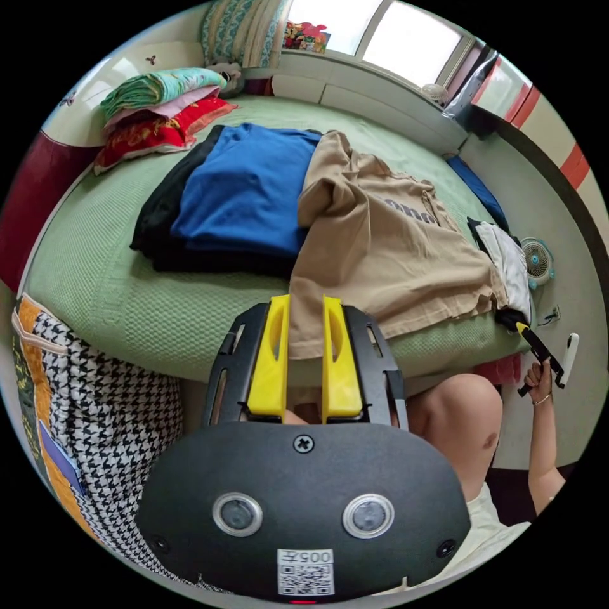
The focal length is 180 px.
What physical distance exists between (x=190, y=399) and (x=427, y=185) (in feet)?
3.616

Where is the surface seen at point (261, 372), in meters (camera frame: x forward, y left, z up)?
(0.075, 0.021, -0.028)

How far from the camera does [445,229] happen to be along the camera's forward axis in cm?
38.2

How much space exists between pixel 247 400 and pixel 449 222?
0.644 m

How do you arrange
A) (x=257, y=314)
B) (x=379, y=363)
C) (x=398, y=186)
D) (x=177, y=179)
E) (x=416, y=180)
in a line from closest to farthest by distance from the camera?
(x=379, y=363) → (x=257, y=314) → (x=177, y=179) → (x=398, y=186) → (x=416, y=180)

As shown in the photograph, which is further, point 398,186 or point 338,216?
point 398,186

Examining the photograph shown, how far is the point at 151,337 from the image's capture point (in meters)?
0.181

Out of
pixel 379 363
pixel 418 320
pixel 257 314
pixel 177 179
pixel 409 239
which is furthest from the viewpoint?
pixel 409 239

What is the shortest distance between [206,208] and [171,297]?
0.126m

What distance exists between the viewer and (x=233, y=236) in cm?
19.5

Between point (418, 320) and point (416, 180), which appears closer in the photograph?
point (418, 320)

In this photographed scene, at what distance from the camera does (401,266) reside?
0.293 meters

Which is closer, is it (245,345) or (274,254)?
(245,345)

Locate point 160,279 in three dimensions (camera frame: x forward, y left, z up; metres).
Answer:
(0.197, 0.205, 0.041)

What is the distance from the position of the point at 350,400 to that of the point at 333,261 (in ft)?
0.636

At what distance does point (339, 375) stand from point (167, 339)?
228 millimetres

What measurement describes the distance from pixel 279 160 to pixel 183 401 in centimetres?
76.0

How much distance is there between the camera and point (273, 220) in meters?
0.214

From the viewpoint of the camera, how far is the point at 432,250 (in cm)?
33.6

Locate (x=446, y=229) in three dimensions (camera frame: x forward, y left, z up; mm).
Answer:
(386, -398, 226)

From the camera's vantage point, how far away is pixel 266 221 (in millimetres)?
211

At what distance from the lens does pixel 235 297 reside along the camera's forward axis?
8.60 inches

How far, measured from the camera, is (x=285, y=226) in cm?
21.8
